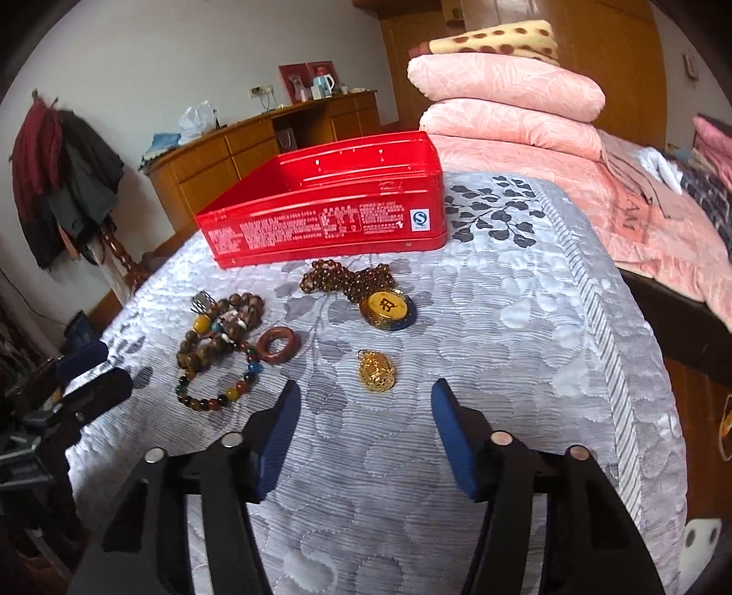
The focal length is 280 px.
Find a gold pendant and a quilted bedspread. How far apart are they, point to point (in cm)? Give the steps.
Gold pendant: at (377, 370), depth ≈ 15.2 cm
Quilted bedspread: at (530, 321), depth ≈ 16.2 cm
Offset in the image plane ≈ 10.4 cm
Depth offset = 16.2 - 15.2 = 1.0 cm
Distance = √(offset in the image plane² + depth offset²) = √(10.4² + 1.0²) = 10.4 cm
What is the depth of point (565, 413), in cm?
11.3
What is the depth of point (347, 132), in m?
2.118
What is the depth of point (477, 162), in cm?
61.6
